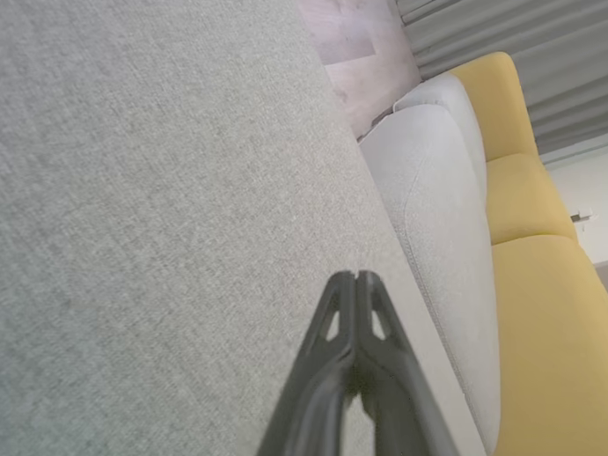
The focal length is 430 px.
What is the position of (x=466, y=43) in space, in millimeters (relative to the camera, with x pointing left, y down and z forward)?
(-1245, -1415, 3220)

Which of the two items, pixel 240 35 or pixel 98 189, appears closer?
pixel 98 189

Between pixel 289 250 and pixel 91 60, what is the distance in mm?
124

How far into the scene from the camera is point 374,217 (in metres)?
0.383

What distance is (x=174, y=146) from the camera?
188mm

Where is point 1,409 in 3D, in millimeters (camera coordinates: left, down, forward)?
(78, 47, 114)

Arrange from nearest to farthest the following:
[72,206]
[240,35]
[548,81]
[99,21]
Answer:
[72,206] < [99,21] < [240,35] < [548,81]

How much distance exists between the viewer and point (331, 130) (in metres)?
0.353

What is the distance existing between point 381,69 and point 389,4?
1.028 m

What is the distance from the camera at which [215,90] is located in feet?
0.737

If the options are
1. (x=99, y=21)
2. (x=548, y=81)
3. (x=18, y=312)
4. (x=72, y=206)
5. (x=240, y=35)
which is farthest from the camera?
(x=548, y=81)

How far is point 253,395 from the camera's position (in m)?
0.184

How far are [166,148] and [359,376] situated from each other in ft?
0.463

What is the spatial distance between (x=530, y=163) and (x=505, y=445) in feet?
6.272

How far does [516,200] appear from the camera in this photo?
74.89 inches

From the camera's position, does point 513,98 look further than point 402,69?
No

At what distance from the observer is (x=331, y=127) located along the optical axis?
1.169 feet

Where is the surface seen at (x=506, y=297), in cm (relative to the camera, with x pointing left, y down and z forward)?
(-63.8, 21.7, 128.5)

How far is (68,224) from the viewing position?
14.1cm

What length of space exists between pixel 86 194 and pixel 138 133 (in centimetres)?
3.7

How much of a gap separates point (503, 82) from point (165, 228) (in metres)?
2.749

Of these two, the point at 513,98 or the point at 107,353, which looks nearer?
the point at 107,353

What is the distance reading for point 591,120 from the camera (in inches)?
122.17
